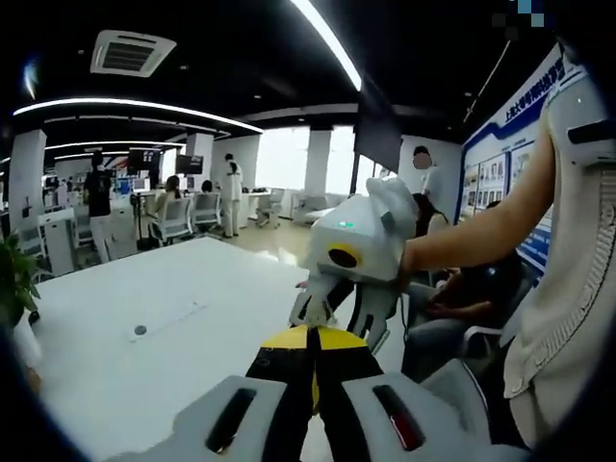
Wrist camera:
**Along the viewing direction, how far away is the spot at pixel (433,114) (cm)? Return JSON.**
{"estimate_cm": 282.4}

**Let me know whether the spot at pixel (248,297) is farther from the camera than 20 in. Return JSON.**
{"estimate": true}

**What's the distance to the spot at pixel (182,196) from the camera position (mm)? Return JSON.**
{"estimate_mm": 2274}

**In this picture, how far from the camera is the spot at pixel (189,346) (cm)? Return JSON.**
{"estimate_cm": 36.5}

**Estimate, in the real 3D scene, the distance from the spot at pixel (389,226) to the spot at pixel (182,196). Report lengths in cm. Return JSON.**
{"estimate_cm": 281.1}

